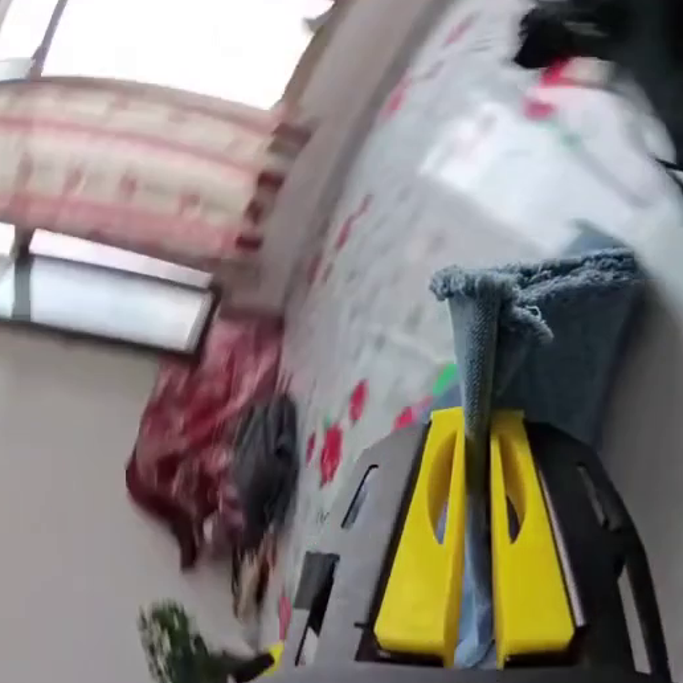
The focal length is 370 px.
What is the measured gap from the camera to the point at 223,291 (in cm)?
218.4

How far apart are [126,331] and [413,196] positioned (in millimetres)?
1832

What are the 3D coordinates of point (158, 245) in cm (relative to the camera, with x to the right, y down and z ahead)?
(-99.1, -52.9, 193.7)

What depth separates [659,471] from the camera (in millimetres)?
148

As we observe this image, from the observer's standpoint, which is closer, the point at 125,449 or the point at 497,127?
the point at 497,127

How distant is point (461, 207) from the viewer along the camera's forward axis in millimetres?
513

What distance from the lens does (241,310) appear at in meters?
2.244

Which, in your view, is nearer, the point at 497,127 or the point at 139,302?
the point at 497,127

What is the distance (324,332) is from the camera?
3.728 ft

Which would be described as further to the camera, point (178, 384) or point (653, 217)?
point (178, 384)

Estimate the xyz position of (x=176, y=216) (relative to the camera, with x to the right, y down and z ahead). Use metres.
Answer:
(-0.866, -0.652, 1.870)

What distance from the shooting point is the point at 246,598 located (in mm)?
1220

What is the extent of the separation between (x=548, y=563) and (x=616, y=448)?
186 millimetres

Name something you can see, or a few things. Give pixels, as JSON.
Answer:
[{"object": "blue jeans", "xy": [534, 327]}]

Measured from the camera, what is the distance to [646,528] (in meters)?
0.142

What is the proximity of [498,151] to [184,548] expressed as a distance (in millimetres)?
1970

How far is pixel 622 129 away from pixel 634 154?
0.144 feet

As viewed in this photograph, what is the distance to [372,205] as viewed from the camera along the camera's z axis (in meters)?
1.047
